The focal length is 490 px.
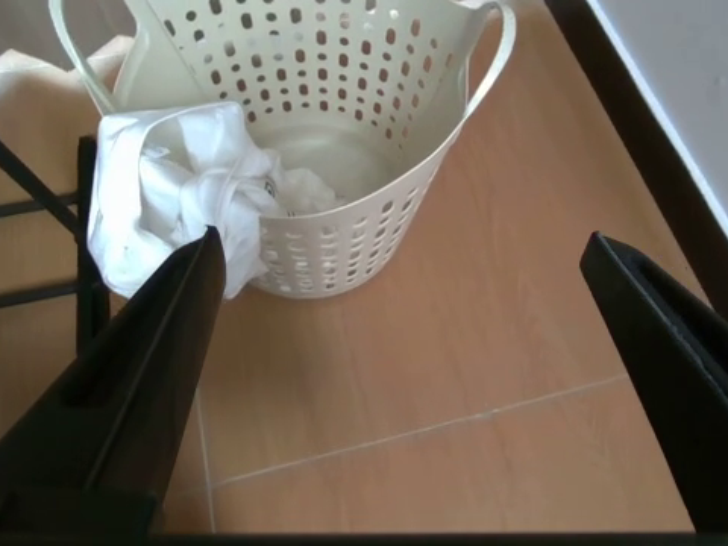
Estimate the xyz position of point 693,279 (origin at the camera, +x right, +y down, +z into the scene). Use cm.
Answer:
(55.1, 1.2, 80.8)

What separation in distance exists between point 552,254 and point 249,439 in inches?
22.12

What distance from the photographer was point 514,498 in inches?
25.54

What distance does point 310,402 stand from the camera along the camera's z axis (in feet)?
2.309

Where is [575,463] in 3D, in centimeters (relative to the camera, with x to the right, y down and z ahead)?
(29.2, 26.3, 67.1)

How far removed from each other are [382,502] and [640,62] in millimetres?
860

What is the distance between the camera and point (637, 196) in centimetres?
88.1

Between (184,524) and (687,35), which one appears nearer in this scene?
(184,524)

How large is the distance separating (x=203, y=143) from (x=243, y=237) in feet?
0.399

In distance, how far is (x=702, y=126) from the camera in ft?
2.583

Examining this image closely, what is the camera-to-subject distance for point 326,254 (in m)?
0.564

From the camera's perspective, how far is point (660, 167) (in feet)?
2.865

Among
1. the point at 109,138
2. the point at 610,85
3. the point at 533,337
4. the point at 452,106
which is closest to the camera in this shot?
the point at 109,138

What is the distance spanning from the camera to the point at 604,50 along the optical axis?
93.8 centimetres

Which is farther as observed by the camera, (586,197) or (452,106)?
(586,197)

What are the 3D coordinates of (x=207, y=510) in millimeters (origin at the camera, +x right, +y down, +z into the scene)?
(-204, 309, 638)

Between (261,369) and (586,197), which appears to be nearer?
(261,369)

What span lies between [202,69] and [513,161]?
0.547 m

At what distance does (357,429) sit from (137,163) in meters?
0.442

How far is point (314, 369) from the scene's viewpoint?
0.725 metres

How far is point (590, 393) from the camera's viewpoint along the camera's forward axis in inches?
28.20

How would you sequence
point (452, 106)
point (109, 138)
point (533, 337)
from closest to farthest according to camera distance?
point (109, 138) < point (452, 106) < point (533, 337)

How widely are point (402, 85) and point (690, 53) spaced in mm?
475
